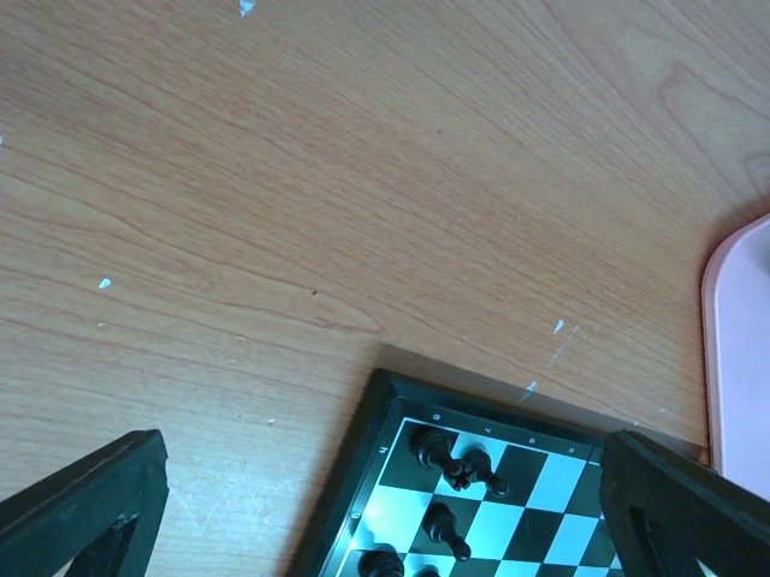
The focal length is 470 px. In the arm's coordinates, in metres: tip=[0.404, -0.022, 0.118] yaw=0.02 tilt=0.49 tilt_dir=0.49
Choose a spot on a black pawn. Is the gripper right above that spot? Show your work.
Black pawn: at (487, 477)
Going straight down, the gripper lands at: (271, 326)
Error right in the picture: about 0.088 m
Error up in the picture: about -0.076 m
Picture right, in the arm's axes = (cos(yaw), sin(yaw)) = (cos(0.02), sin(0.02)) = (1.000, 0.020)
Picture up, in the arm's axes = (-sin(yaw), cos(yaw)) = (-0.020, 1.000)
Move = error right * picture right + error up * picture up = 0.088 * (1.000, 0.020) + (-0.076) * (-0.020, 1.000) = (0.090, -0.074) m
Target = tip + move = (0.404, -0.022) + (0.090, -0.074) = (0.494, -0.096) m
Distance to move = sqrt(0.090^2 + (-0.074)^2) = 0.117 m
Lined up (within 0.02 m)? 0.117 >= 0.02, so no
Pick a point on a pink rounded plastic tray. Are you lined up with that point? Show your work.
Pink rounded plastic tray: at (736, 279)
Going straight down, the gripper lands at: (271, 326)
Error right in the picture: about 0.301 m
Error up in the picture: about -0.006 m, ignoring height (the point only appears above the landing spot because of the viewpoint)
Picture right, in the arm's axes = (cos(yaw), sin(yaw)) = (cos(0.02), sin(0.02)) = (1.000, 0.020)
Picture up, in the arm's axes = (-sin(yaw), cos(yaw)) = (-0.020, 1.000)
Move = error right * picture right + error up * picture up = 0.301 * (1.000, 0.020) + (-0.006) * (-0.020, 1.000) = (0.301, 0.000) m
Target = tip + move = (0.404, -0.022) + (0.301, 0.000) = (0.705, -0.022) m
Distance to move = sqrt(0.301^2 + 0.000^2) = 0.301 m
Lined up (within 0.02 m)? 0.301 >= 0.02, so no
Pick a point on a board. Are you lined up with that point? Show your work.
Board: at (544, 529)
Going straight down, the gripper lands at: (271, 326)
Error right in the picture: about 0.139 m
Error up in the picture: about -0.132 m
Picture right, in the arm's axes = (cos(yaw), sin(yaw)) = (cos(0.02), sin(0.02)) = (1.000, 0.020)
Picture up, in the arm's axes = (-sin(yaw), cos(yaw)) = (-0.020, 1.000)
Move = error right * picture right + error up * picture up = 0.139 * (1.000, 0.020) + (-0.132) * (-0.020, 1.000) = (0.142, -0.129) m
Target = tip + move = (0.404, -0.022) + (0.142, -0.129) = (0.546, -0.151) m
Distance to move = sqrt(0.142^2 + (-0.129)^2) = 0.192 m
Lined up (within 0.02 m)? 0.192 >= 0.02, so no
